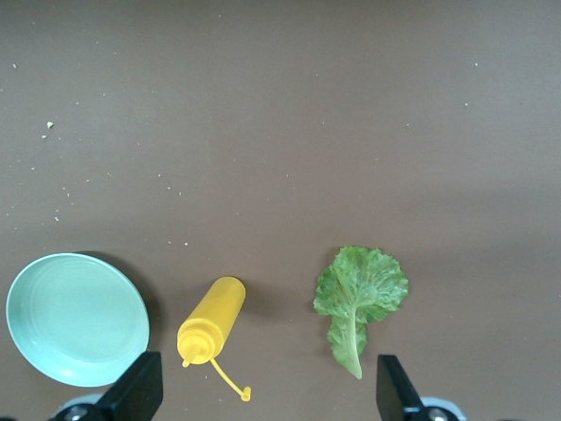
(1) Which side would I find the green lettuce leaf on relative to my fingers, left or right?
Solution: right
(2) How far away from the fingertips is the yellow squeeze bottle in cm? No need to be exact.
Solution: 21
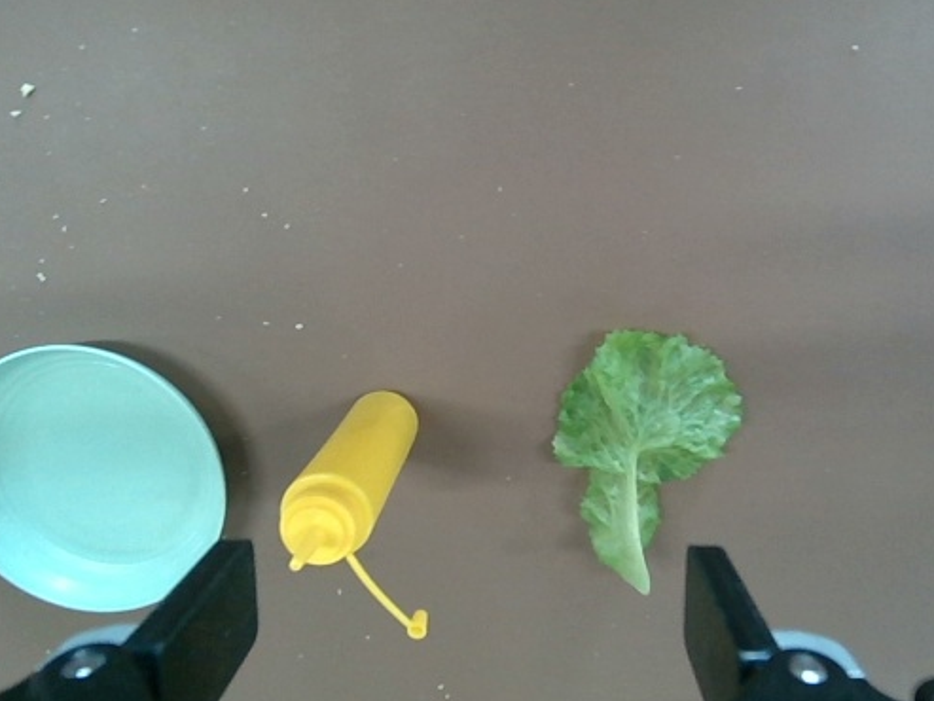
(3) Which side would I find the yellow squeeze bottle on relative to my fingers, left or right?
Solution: left
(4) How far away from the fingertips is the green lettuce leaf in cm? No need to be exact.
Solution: 33
